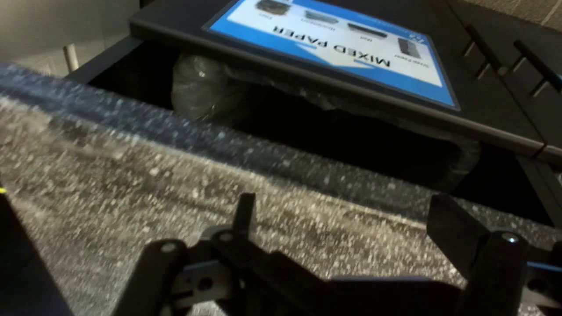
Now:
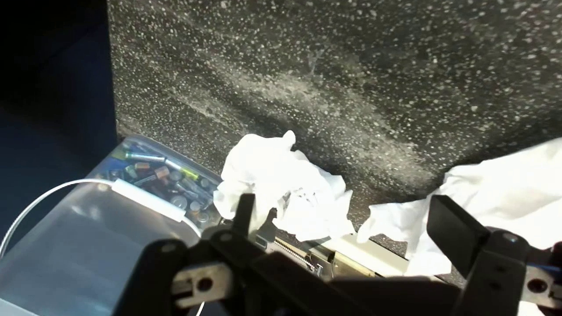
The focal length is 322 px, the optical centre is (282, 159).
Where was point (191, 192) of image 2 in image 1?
out of view
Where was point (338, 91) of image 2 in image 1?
hidden
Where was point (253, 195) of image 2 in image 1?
moved
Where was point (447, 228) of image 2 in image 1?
on the gripper
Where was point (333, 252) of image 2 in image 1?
out of view
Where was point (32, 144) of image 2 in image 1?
out of view
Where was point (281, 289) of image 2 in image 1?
on the gripper
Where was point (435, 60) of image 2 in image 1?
hidden
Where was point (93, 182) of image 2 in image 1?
out of view
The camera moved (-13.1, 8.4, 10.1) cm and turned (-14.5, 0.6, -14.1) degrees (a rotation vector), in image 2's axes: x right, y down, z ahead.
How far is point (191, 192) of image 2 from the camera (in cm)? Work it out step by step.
Same point in image 1: out of view, so can't triangulate
Depth by eye ≈ 37.4 cm
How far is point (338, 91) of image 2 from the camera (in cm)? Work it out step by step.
Same point in image 1: hidden, so can't triangulate
Depth by eye ≈ 23.4 cm
